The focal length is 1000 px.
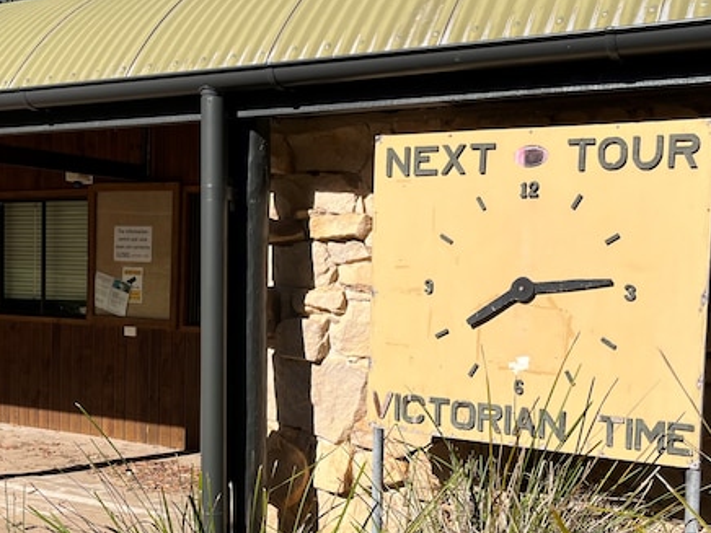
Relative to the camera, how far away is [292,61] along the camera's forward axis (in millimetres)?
4072

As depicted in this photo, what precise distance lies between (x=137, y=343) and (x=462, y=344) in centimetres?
523

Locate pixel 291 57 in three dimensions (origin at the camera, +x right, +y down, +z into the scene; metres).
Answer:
(-0.27, -0.85, 4.10)

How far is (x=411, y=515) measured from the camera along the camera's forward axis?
357 centimetres

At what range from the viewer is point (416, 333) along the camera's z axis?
3.93 meters

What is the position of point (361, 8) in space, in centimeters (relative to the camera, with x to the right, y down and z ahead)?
(2, -105, 415)

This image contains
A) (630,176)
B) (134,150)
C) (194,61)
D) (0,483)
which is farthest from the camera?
(134,150)

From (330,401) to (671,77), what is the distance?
1973 millimetres

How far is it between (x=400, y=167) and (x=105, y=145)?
17.1 ft

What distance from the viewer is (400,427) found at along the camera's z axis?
398 cm

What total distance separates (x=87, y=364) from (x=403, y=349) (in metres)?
5.54

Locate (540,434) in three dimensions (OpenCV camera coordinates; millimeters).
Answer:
(653, 597, 3603)

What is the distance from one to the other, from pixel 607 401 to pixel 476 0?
5.12 feet

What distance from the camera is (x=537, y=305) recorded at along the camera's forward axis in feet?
12.1

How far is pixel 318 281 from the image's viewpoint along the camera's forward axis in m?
4.58

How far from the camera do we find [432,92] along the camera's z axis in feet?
13.0

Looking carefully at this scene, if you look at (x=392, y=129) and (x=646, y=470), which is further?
(x=392, y=129)

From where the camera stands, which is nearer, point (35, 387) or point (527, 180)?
point (527, 180)

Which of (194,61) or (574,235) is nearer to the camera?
(574,235)

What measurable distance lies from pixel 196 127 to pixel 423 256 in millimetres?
4354

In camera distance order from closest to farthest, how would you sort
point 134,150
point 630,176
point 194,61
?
point 630,176 → point 194,61 → point 134,150

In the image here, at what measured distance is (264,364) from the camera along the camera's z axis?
4.43m

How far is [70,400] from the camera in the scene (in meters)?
8.95
